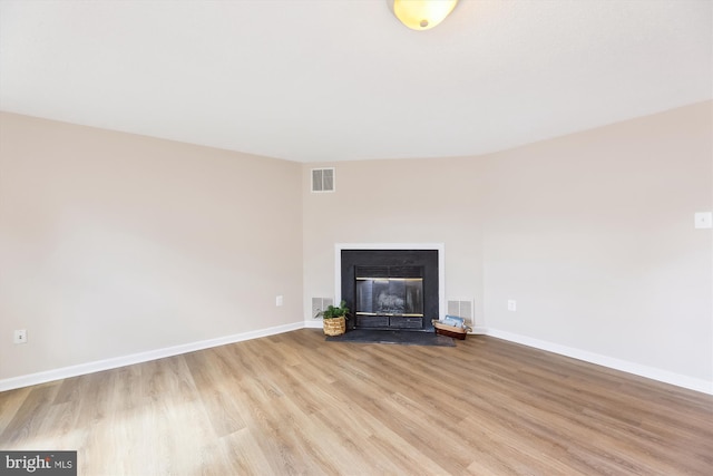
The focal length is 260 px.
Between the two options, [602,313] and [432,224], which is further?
[432,224]

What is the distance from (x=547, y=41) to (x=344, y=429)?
7.95ft

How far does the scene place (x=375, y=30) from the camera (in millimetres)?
1262

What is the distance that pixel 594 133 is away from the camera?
2465 mm

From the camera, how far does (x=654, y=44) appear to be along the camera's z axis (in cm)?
137

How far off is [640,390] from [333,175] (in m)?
3.47

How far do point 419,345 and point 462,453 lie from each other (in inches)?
58.2

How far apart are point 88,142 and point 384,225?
3.02 m

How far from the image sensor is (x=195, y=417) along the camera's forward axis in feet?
5.76

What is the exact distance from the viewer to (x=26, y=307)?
84.3 inches

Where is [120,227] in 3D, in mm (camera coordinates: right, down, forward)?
(-2214, -94, 2488)

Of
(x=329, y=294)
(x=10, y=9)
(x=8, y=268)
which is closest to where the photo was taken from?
(x=10, y=9)

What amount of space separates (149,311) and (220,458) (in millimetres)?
1822

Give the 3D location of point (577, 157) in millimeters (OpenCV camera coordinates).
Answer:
(2140, -776, 2562)

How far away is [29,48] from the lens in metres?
1.37

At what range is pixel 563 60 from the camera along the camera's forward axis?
1.49m

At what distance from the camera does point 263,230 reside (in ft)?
10.8

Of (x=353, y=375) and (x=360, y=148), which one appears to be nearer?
(x=353, y=375)

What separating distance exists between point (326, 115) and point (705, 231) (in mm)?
3019

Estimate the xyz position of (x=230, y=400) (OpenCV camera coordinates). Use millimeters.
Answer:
(-924, 1188, 1935)

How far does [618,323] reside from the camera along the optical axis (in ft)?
7.73

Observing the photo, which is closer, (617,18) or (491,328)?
(617,18)

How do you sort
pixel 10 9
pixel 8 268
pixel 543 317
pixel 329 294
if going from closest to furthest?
1. pixel 10 9
2. pixel 8 268
3. pixel 543 317
4. pixel 329 294
